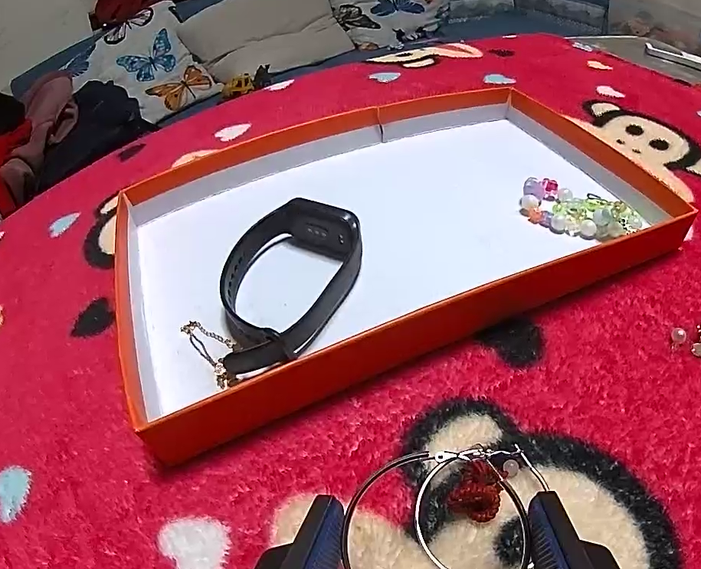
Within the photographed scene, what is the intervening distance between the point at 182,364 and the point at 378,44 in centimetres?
180.4

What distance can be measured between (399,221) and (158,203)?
15.8cm

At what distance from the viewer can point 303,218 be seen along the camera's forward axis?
0.243 meters

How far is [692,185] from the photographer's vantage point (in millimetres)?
283

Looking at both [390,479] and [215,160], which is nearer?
[390,479]

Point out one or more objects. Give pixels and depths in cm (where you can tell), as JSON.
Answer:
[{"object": "orange tray", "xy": [405, 328], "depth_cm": 17.5}, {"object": "black wristband", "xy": [294, 279], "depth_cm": 23.8}, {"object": "gold chain", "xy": [206, 344]}, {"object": "red knot charm", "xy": [474, 501], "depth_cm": 13.8}]

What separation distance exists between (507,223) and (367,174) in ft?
0.320

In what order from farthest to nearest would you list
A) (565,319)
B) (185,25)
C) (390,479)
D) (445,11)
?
1. (445,11)
2. (185,25)
3. (565,319)
4. (390,479)

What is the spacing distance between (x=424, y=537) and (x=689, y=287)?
0.197m

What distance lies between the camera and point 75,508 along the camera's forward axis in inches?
6.46

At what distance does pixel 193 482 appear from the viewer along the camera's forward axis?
167 mm

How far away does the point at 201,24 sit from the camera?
1478 mm

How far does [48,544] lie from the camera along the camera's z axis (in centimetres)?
15.3

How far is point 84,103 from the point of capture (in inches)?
48.66

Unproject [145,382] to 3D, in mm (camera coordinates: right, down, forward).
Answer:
(-89, 37, 185)

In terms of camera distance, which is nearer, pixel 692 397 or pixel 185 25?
pixel 692 397

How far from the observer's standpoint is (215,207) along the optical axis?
296mm

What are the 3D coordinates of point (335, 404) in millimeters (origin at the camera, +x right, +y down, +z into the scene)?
(-7, 47, 183)
